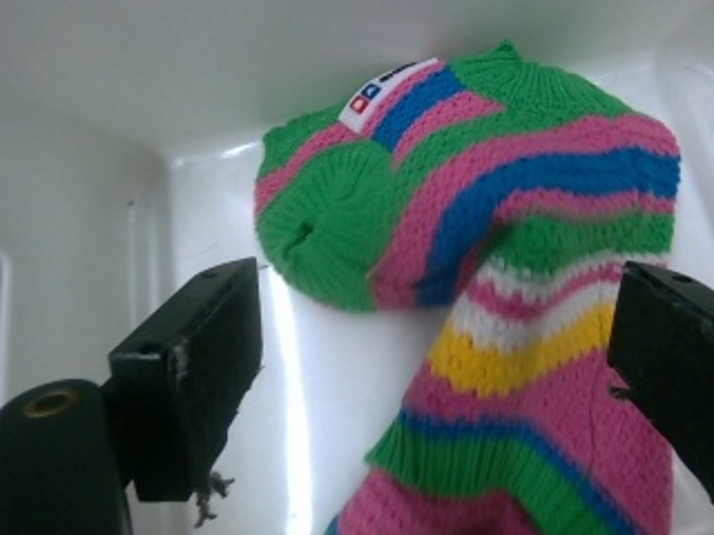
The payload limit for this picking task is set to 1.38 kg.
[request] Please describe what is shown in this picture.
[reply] A knitted item with green, pink, blue, white and yellow stripes lies in a smooth white container, with black gripper fingers visible at the left and right edges.
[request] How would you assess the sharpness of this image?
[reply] The image is somewhat soft and lacks fine detail.
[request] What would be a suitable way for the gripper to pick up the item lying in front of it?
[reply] Pinch a raised fold gently.
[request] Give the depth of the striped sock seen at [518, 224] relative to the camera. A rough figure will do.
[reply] About 115 millimetres.
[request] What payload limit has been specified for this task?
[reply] 1.38 kg
